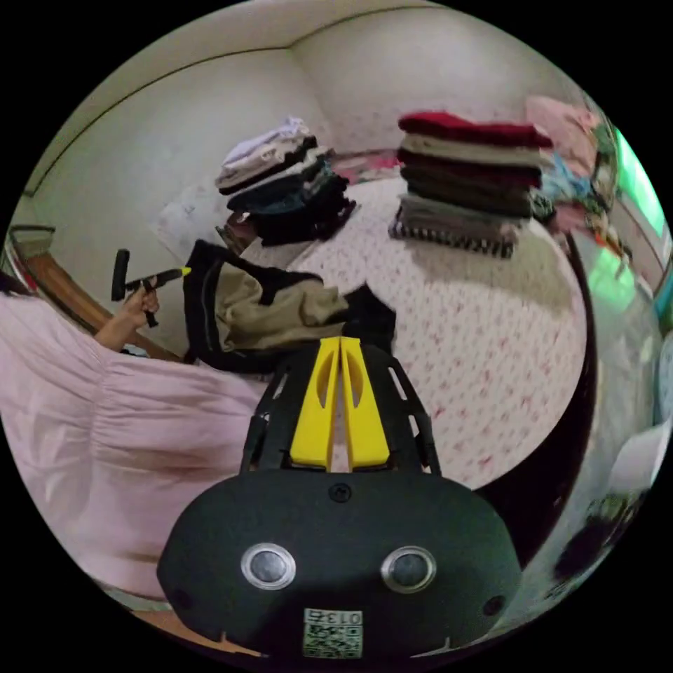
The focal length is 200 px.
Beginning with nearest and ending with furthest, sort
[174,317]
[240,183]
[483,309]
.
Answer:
[483,309] < [240,183] < [174,317]

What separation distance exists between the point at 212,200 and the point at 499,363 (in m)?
2.767

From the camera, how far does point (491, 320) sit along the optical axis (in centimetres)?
37.5

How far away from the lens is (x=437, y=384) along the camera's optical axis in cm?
35.9

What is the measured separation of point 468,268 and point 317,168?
2.291 feet

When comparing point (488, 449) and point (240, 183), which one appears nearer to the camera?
point (488, 449)

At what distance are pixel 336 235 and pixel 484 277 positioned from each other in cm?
57.5

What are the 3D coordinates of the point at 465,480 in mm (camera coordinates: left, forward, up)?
(-228, 254, -248)

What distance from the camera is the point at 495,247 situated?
435mm

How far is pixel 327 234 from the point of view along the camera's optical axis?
73.7 centimetres

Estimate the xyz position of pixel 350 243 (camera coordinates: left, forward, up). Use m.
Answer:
(-0.046, 0.685, 0.365)

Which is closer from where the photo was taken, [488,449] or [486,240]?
[488,449]

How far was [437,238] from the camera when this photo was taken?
53.7 centimetres

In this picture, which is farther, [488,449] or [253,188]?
[253,188]

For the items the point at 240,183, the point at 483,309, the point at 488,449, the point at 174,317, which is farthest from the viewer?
the point at 174,317

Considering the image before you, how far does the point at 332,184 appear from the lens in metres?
0.678

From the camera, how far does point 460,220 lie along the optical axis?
0.447 meters

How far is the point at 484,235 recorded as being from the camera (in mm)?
434

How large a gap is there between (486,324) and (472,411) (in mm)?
205

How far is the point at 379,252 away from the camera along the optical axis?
0.606m

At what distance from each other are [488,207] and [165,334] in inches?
110.22

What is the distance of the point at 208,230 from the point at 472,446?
2704 mm

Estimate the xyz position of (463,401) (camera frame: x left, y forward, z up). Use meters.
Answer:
(-0.242, 0.325, -0.116)
